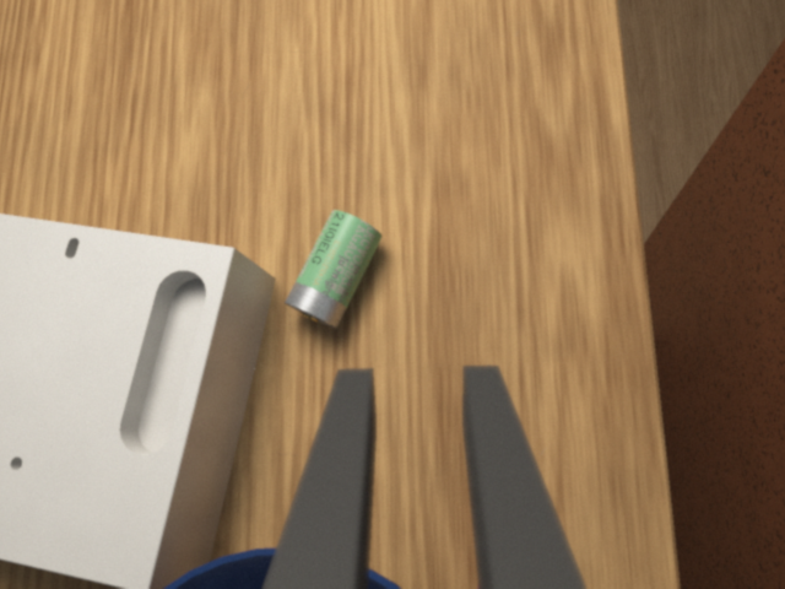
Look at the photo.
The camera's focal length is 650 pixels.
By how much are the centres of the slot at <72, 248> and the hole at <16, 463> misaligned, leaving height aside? 11.3 cm
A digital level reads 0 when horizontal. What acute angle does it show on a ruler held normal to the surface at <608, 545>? 90 degrees
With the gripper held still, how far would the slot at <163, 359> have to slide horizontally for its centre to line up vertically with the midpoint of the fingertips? 16.2 cm
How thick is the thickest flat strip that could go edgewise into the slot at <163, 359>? 2.8 cm
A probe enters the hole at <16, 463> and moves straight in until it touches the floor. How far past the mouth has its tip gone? 0.6 cm
